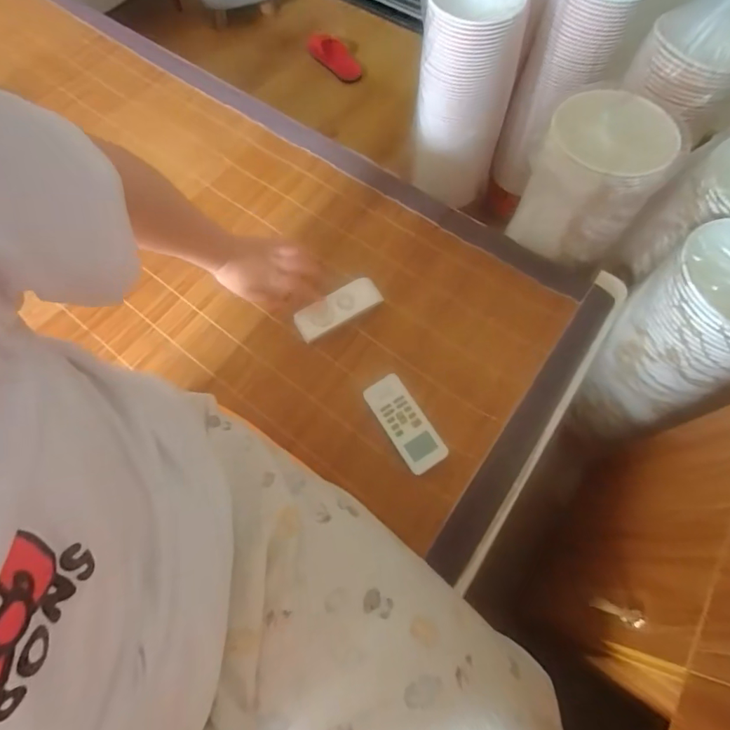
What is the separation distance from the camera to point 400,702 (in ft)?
1.23

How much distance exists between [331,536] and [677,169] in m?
0.61

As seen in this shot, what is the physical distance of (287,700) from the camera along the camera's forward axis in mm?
382

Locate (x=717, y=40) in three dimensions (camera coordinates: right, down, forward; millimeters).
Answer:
(505, -467, 600)

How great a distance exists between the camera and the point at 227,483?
413 millimetres

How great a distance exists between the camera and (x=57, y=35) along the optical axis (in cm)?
90.4

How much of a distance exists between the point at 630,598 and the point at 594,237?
0.48m

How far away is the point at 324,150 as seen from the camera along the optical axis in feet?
2.52

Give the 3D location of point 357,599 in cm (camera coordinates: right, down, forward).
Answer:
(-0.6, 19.3, 39.6)

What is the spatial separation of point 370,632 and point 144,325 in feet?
1.71

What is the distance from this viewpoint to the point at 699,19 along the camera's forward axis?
0.59 m

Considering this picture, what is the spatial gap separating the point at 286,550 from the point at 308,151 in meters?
0.66

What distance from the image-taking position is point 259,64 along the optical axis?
1.53 metres

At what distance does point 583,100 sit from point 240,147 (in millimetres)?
568

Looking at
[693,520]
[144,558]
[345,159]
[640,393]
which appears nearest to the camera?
[144,558]

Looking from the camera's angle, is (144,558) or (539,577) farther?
(539,577)

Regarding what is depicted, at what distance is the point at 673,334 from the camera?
1.766 ft

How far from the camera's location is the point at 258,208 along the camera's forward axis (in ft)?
2.45

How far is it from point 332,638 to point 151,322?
1.644 feet

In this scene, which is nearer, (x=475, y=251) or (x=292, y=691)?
(x=292, y=691)

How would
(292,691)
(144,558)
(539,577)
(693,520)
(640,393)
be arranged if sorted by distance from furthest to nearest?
(539,577), (640,393), (693,520), (292,691), (144,558)

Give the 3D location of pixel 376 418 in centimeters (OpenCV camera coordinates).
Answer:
(1.6, 6.8, 61.5)

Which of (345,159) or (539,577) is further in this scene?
(539,577)
